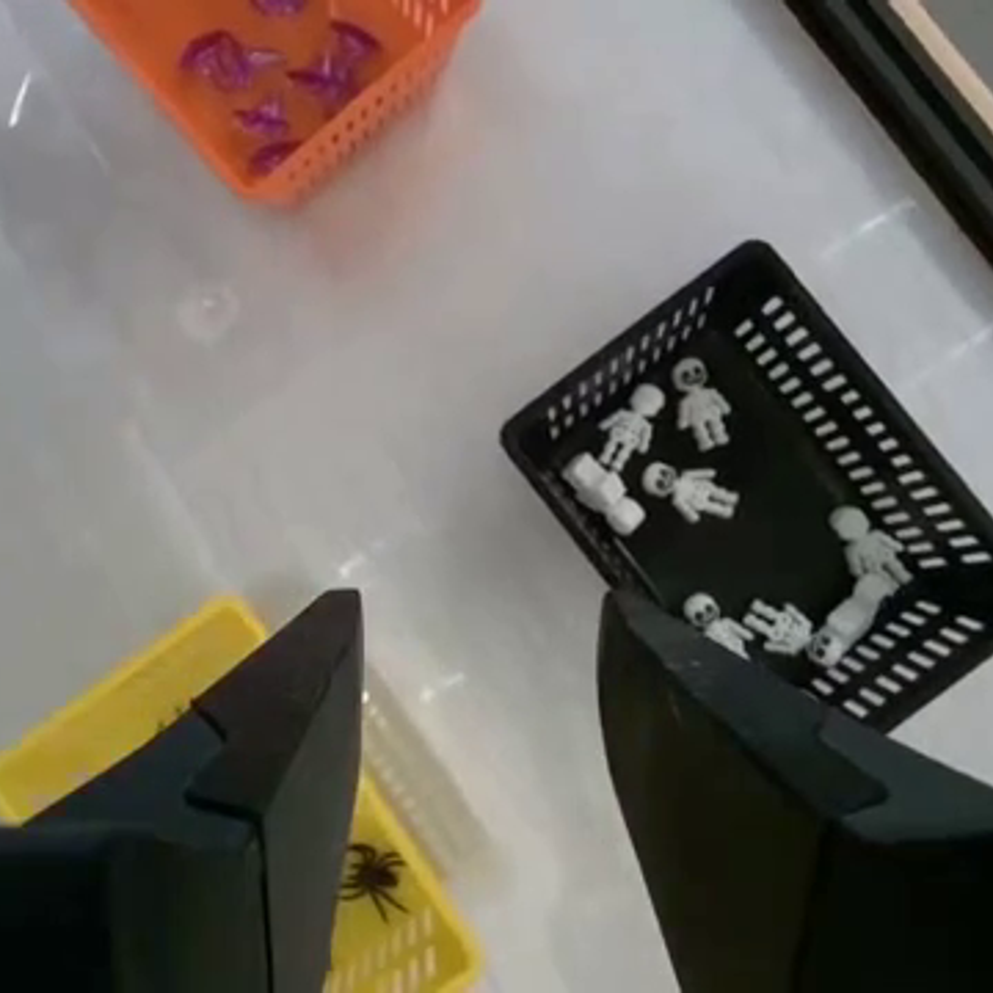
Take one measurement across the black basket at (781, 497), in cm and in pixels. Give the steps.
Physical size ≈ 15.6 cm
Edges: (624, 335), (926, 704)
Size in the image = √((926 − 624)² + (704 − 335)²) = 477 px
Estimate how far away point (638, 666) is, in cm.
9.2
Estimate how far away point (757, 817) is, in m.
0.070
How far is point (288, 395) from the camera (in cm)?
36.8
